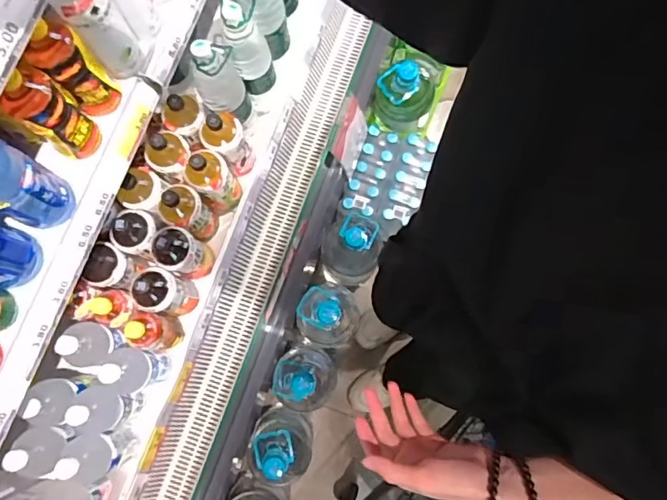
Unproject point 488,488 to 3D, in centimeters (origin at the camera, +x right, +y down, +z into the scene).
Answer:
(14.2, 21.8, 45.9)

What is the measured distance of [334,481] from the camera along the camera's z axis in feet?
4.962

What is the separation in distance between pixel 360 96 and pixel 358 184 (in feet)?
0.865

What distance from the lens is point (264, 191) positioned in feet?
4.151

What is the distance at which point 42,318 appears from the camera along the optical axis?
78.0 cm

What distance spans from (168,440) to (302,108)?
87.0 cm

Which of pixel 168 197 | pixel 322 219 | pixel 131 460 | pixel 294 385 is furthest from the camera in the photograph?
pixel 322 219

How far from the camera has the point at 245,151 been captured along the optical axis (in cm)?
113.3

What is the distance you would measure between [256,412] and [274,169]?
2.439ft

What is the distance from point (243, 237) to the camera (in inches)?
48.64

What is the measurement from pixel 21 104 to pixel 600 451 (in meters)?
0.743

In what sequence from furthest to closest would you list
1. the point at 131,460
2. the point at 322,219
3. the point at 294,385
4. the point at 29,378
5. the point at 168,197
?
the point at 322,219
the point at 294,385
the point at 131,460
the point at 168,197
the point at 29,378

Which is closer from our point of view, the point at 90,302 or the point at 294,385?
the point at 90,302

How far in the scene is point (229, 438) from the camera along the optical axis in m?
1.515

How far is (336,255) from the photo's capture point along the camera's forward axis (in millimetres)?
1532

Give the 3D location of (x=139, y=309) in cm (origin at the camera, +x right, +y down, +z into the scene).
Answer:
(-37.7, 11.6, 100.6)

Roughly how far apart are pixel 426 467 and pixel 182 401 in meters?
0.871

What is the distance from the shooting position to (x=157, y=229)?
1052mm

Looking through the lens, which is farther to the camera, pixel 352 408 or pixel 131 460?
pixel 352 408

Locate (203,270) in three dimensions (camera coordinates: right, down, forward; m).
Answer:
(-0.293, 0.045, 1.157)

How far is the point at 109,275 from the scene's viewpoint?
1.026m

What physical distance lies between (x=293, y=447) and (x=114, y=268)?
1.974ft

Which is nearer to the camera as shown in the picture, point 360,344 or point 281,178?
point 281,178
